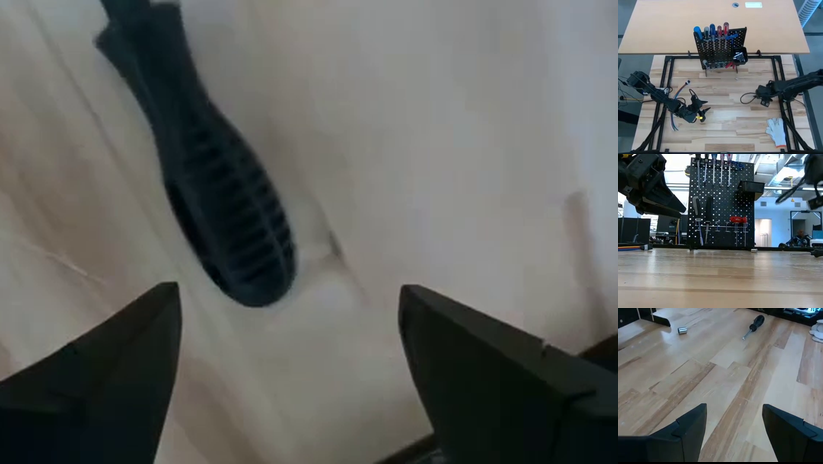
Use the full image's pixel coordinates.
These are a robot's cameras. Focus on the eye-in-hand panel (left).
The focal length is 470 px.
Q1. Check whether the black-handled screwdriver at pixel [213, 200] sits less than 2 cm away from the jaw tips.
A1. no

